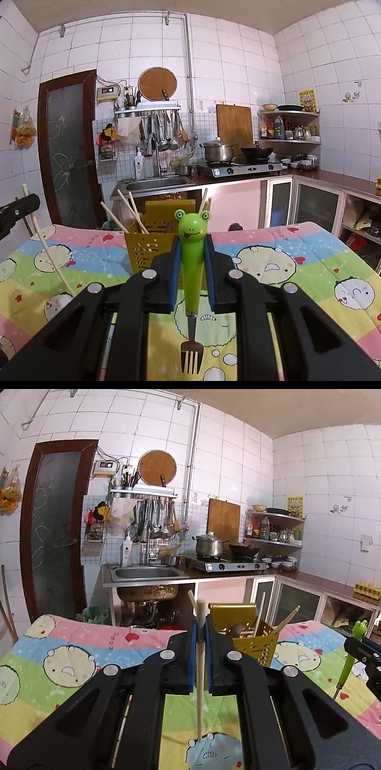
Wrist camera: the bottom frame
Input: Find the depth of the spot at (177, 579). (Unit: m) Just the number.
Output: 1.166
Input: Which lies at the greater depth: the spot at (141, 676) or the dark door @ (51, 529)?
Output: dark door @ (51, 529)
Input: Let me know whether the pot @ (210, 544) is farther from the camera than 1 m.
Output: Yes
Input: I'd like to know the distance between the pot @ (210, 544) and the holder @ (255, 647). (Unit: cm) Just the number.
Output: 119.8
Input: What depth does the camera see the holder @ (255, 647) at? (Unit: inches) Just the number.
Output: 12.1
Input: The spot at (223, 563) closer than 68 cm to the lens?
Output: No
